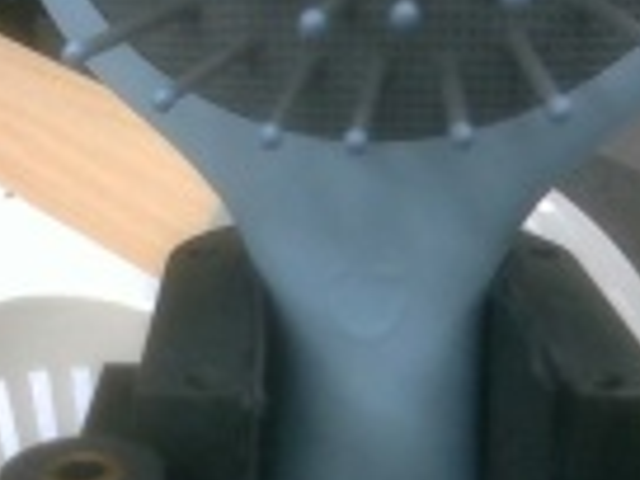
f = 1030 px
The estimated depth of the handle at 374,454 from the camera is 9.1 cm.
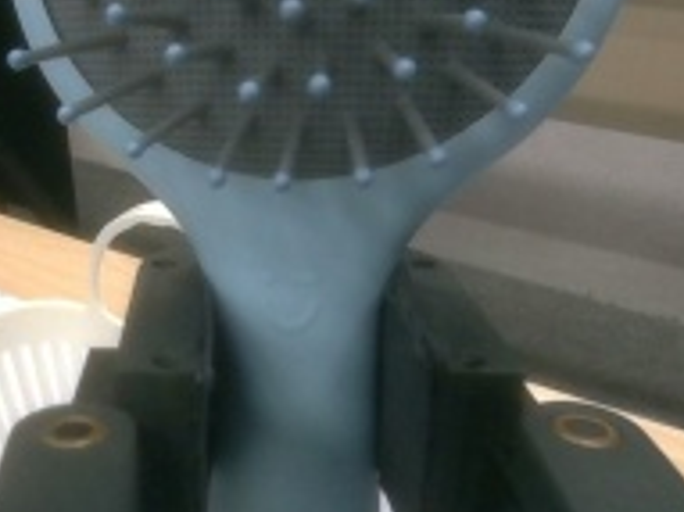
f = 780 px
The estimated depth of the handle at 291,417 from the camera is 9.1 cm.
